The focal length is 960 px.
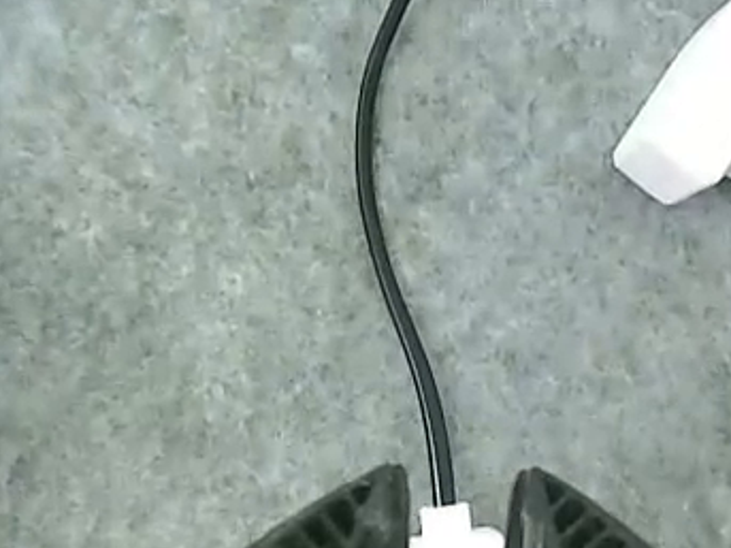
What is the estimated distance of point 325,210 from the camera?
0.789 feet

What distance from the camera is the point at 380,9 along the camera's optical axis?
24.8 cm

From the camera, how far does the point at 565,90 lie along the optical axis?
0.810 ft

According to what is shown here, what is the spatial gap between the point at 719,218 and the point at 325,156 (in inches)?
4.04

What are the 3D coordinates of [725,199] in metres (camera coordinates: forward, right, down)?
(0.244, 0.094, -0.020)

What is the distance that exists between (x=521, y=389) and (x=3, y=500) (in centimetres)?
12.3

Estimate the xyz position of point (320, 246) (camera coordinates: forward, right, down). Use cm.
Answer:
(23.9, -1.1, -0.7)

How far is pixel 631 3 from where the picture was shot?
9.86 inches

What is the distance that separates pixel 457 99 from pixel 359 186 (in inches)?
1.34

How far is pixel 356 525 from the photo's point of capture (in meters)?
0.119

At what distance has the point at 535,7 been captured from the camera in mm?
249

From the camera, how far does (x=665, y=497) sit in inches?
9.19

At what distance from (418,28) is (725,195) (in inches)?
3.54

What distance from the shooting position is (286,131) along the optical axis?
243 mm

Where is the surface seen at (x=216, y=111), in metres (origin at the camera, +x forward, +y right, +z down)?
(0.243, -0.035, -0.039)

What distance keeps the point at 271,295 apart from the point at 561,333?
72 mm

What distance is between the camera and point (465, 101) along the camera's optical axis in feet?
0.805

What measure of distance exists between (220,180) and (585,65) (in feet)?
0.317
